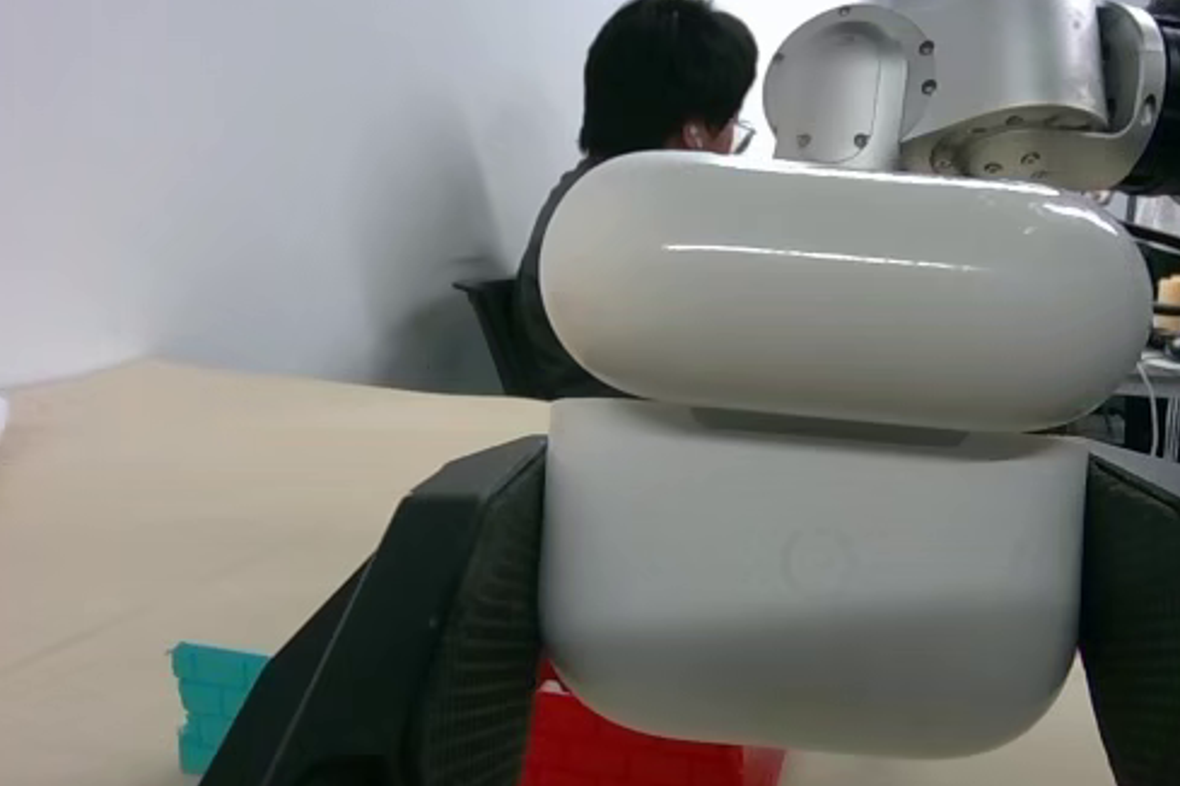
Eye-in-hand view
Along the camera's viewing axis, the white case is 82mm out.
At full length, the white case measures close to 49mm.
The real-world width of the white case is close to 30mm.
